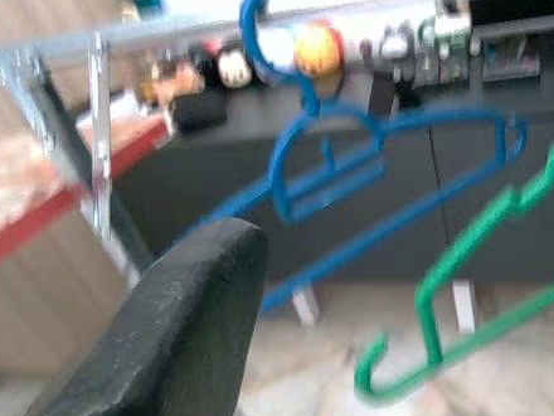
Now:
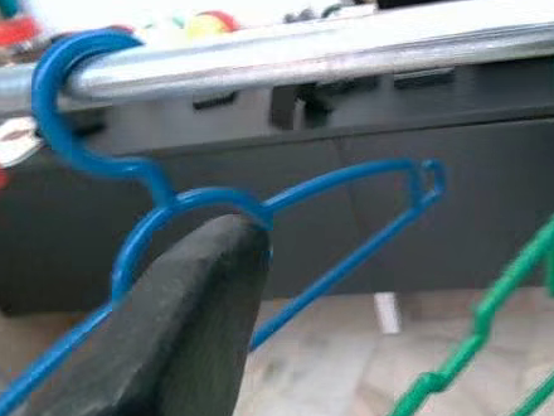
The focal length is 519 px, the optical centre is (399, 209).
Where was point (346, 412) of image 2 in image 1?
[420, 399]
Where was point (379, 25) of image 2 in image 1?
out of view
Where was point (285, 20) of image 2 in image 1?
[384, 31]
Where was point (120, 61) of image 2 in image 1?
out of view
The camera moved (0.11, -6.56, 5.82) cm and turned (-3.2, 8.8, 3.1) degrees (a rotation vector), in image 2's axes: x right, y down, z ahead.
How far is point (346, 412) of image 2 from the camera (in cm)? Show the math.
In image 1: (420, 399)
Lens distortion: small
Without the rotation = (420, 399) rotated by (3.2, -8.8, -3.1) degrees = (350, 368)
Disparity in y = 368 − 412 = -44 px
Pixels from centre = 368 − 209 = 159 px
Depth = (focal length × move down − pixels from centre × move ahead) ÷ disparity = (519 × (-6.56) − 159 × 5.82) ÷ (-44) = (-3404.64 − 925.38) ÷ (-44) = -4330.02 ÷ (-44) = 98.4 cm
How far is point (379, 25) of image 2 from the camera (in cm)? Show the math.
In image 1: out of view, so can't triangulate
Depth ≈ 17.3 cm
